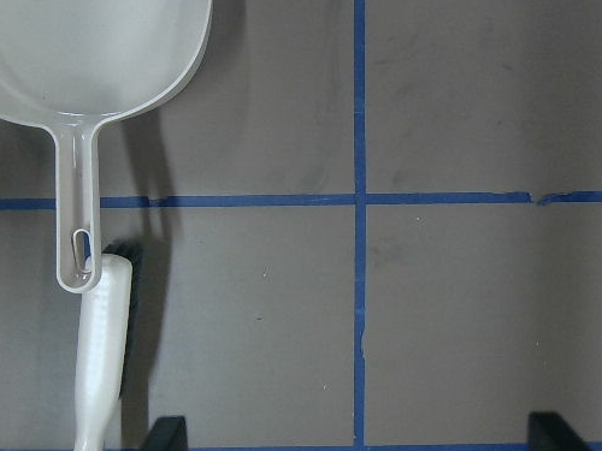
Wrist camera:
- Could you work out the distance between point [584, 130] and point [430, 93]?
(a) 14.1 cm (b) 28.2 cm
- (a)
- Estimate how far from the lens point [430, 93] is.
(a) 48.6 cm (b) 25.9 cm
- (a)
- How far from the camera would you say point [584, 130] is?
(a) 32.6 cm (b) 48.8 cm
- (b)
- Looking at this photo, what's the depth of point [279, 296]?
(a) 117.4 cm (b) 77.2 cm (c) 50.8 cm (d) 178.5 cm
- (c)
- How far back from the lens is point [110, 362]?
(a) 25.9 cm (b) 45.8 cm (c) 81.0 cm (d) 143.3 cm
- (b)
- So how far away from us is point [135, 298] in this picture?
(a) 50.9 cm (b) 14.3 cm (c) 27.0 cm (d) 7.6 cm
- (a)
